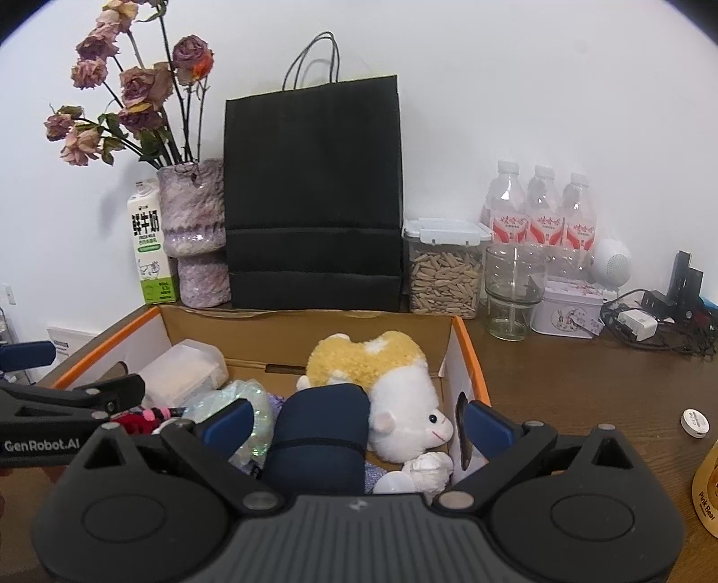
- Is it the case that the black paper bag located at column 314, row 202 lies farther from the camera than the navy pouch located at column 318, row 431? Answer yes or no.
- Yes.
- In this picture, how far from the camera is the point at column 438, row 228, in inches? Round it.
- About 17 in.
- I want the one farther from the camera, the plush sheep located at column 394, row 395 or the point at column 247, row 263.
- The point at column 247, row 263.
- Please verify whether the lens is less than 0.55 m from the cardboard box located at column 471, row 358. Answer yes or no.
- Yes.
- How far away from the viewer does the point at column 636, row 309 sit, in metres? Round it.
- About 0.43 m.
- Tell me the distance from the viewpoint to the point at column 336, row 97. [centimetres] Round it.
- About 35 cm.
